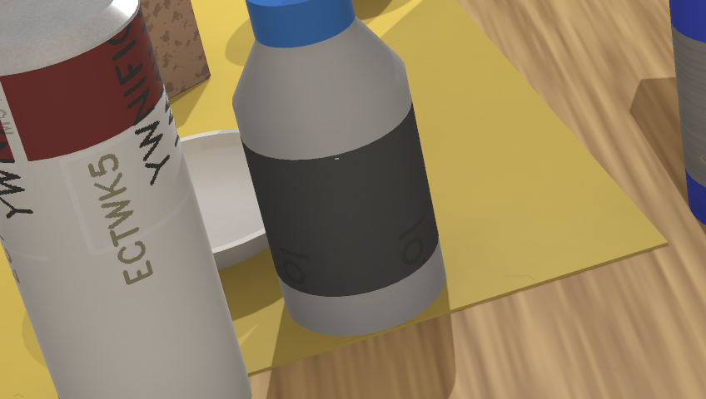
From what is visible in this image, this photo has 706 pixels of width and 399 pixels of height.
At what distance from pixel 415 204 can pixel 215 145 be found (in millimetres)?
124

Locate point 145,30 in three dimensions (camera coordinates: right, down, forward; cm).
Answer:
(-5.2, -4.3, 38.3)

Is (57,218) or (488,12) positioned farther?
(488,12)

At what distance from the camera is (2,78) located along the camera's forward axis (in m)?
0.361

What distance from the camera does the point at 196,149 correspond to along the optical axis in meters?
0.558

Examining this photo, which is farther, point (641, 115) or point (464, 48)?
point (464, 48)

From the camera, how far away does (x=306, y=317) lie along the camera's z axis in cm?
47.1

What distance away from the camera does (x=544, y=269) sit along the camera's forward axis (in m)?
0.477

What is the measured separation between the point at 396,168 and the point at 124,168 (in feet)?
0.313

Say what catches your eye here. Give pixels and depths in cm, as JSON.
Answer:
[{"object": "bottle", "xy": [337, 169], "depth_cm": 43.6}]

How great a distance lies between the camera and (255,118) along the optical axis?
437 millimetres

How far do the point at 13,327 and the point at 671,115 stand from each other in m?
0.241

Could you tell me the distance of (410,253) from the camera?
0.459 m

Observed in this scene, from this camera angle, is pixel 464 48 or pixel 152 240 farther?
pixel 464 48

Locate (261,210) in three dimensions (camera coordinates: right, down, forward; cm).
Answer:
(-2.8, 0.3, 46.3)

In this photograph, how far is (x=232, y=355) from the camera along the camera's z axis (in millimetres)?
428

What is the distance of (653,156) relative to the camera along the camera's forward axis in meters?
0.524

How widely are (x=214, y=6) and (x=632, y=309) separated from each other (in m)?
0.324
